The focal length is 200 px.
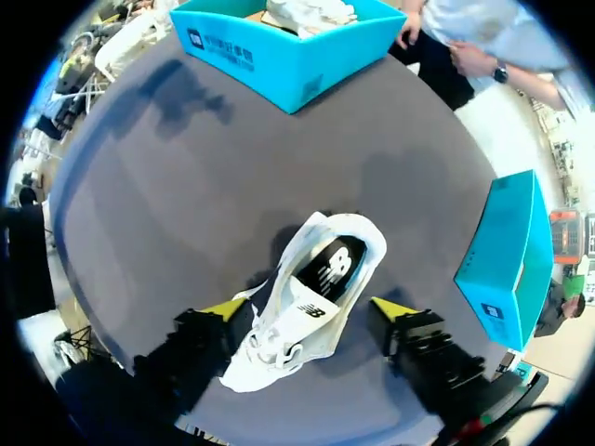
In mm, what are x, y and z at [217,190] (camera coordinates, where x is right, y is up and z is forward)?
(-130, 52, 246)

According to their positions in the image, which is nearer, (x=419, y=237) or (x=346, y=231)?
(x=346, y=231)

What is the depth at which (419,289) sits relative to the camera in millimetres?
282

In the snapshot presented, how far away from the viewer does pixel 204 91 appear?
0.25 meters

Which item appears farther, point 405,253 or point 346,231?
point 405,253

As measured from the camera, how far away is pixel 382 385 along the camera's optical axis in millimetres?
268

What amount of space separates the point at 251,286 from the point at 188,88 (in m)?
0.37

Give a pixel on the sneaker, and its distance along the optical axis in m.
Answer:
(311, 311), 0.163 m

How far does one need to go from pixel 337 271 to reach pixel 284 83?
9.71 inches

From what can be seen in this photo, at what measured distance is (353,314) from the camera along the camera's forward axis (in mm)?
265

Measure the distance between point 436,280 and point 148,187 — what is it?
51.3cm

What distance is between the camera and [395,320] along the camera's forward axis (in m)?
0.08

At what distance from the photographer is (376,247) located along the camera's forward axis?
15.3 centimetres

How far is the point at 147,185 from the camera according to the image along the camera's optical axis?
229mm

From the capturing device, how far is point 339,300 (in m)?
0.19

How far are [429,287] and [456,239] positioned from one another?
107mm

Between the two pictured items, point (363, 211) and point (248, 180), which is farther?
point (363, 211)

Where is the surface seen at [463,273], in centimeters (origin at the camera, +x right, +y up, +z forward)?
(28.7, -8.5, 27.9)
